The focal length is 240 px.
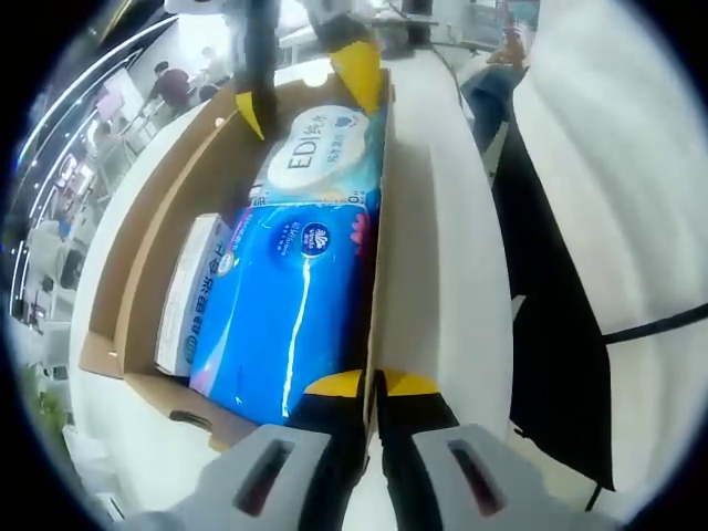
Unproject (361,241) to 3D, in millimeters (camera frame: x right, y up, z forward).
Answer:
(-3, 16, 131)

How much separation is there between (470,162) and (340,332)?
0.22m

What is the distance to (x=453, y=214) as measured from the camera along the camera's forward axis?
0.19m

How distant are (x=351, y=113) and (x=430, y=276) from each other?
0.15 metres

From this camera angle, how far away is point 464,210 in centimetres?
19.0

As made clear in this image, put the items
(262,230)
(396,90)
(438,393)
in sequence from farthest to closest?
(396,90) > (262,230) > (438,393)

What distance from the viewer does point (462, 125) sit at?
0.789 feet

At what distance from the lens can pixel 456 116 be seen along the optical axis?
25.0cm

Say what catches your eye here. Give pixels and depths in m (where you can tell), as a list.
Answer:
- box (134, 256)
- tissue pack (288, 299): 0.113 m
- wipes pack (319, 153): 0.152 m

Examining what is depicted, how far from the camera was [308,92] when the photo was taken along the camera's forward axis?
0.18 meters

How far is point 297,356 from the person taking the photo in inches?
4.02

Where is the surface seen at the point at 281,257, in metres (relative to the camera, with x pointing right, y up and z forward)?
(-0.046, 0.007, 0.122)

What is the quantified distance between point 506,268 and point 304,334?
6.16 inches

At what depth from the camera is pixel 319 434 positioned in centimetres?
5.6

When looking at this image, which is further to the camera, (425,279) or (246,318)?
(425,279)

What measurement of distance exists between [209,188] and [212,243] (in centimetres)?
5.9

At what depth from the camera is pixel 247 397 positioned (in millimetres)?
96

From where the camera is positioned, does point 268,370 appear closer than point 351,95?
Yes
